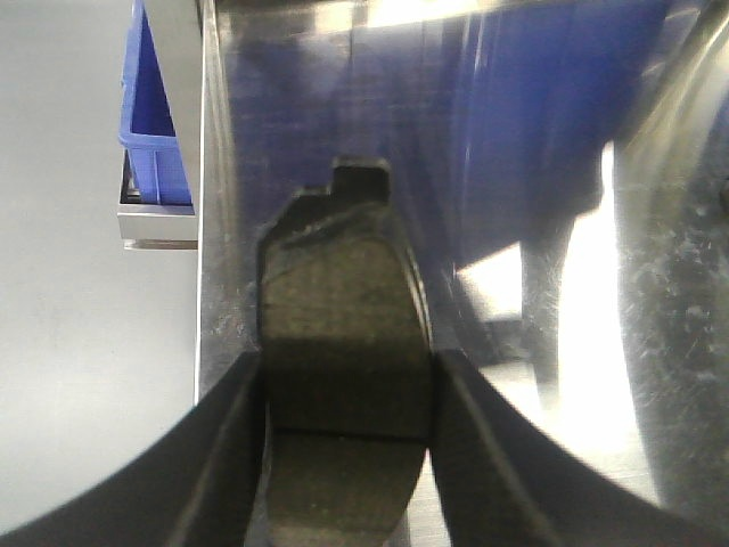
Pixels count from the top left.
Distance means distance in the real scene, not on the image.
Question: How far does point <525, 156> sit from point <116, 163>? Reply in plain English.
Answer: The actual distance between point <116, 163> and point <525, 156> is close to 1.165 m.

Question: How far off is point <116, 163> from whoever took this picture? Reply in plain English.
Answer: The distance from the camera to point <116, 163> is 1.367 m.

Question: Please determine how far apart point <21, 215> and point <49, 320> are. Reply in plain English.
Answer: The distance separating point <21, 215> and point <49, 320> is roughly 0.286 m.

Question: In this image, which is closer: point <525, 156> or point <21, 215>? Reply in plain English.
Answer: Weighing point <525, 156> against point <21, 215> for camera distance, the nearer is point <525, 156>.

Question: please estimate depth for point <330, 109>
Reply in plain English.
Answer: Relative to the camera, point <330, 109> sits at a depth of 0.456 m.

Question: How far into the scene is point <145, 443>, counting from the camera? Reply in plain English.
Answer: Point <145, 443> has a depth from the camera of 1.047 m.

